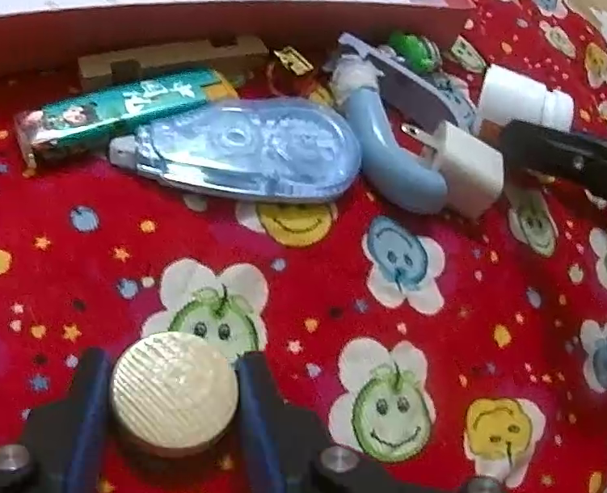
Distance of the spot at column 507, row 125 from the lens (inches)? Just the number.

7.7

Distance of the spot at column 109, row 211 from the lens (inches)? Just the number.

5.7

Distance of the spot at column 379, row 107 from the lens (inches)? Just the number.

7.3

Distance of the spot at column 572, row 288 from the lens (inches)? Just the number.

8.0

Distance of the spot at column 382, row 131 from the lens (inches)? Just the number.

7.0

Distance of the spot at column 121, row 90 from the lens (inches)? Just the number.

6.2

